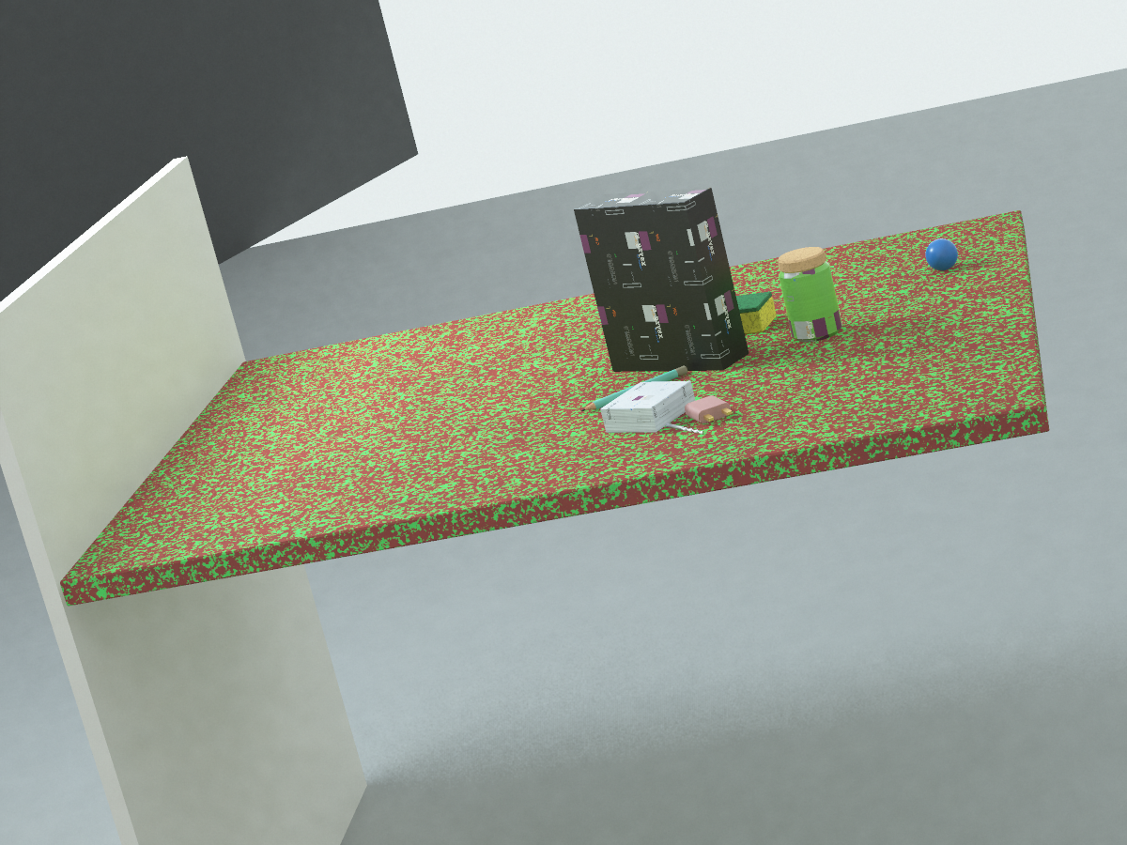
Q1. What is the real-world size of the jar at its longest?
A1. 11 centimetres

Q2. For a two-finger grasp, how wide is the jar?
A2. 6 centimetres

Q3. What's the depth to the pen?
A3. 305 centimetres

